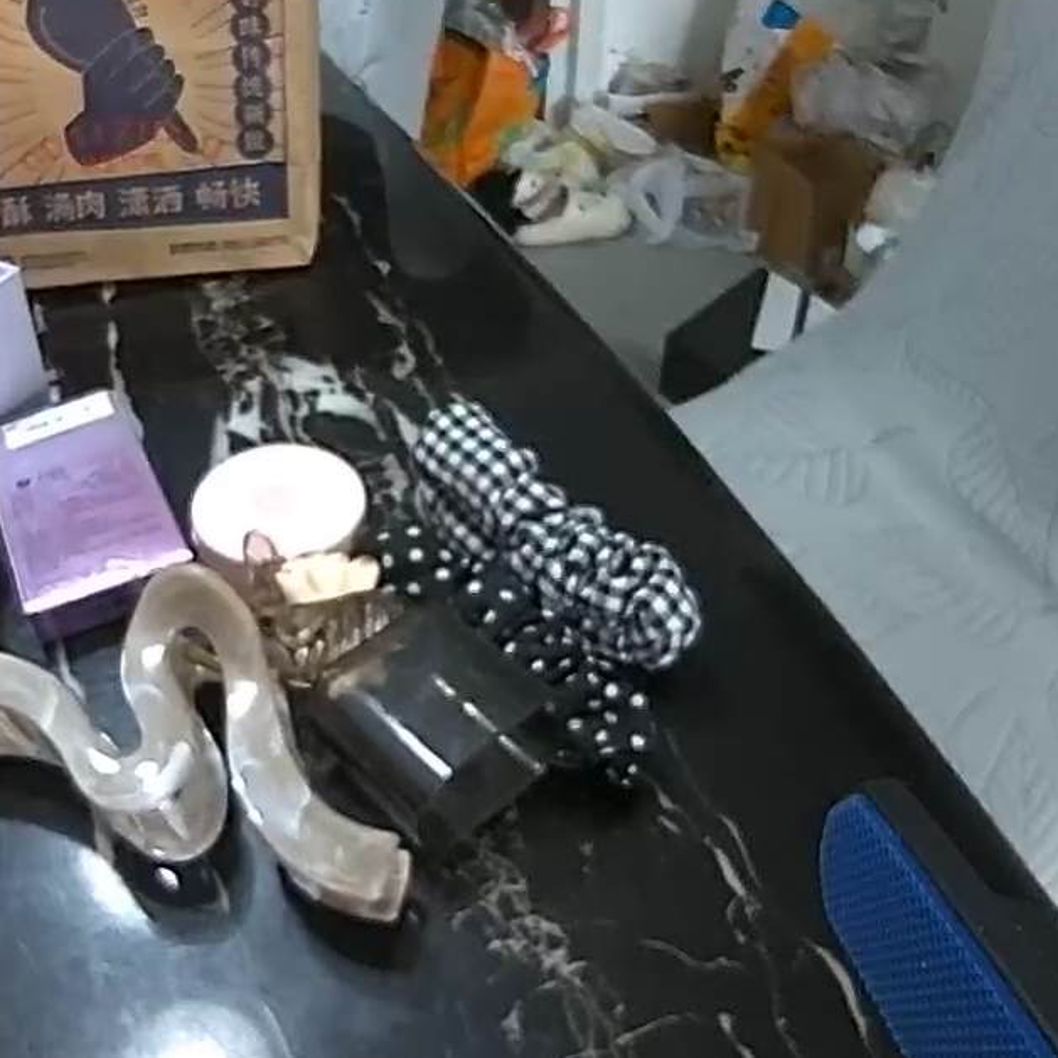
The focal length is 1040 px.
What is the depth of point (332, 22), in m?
0.713
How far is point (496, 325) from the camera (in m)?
0.405
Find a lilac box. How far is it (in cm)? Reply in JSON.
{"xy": [85, 526], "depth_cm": 30.0}
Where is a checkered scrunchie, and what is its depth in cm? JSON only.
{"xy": [600, 580], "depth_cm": 25.8}
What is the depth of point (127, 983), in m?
0.211
